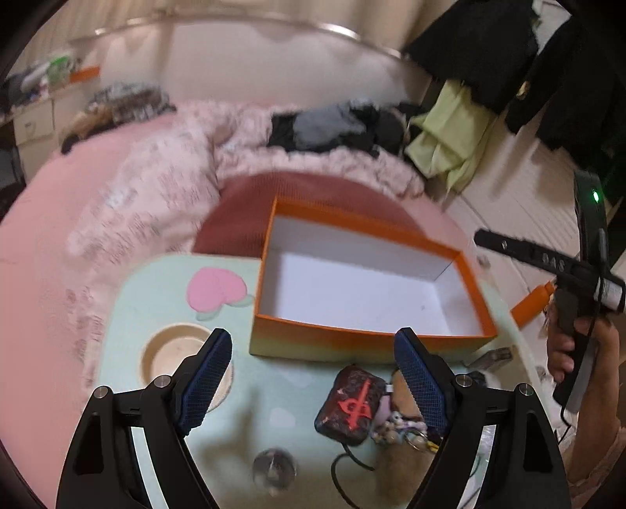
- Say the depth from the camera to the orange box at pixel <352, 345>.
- 165 mm
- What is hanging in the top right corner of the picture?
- Dark clothes are hanging there.
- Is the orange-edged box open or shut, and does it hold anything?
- The box is open and empty.
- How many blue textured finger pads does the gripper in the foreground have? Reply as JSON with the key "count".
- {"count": 2}
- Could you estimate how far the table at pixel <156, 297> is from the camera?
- 186 mm
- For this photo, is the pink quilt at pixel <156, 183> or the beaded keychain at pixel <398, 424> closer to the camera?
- the beaded keychain
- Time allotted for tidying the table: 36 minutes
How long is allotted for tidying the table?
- 36 minutes
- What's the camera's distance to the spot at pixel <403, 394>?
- 170 mm
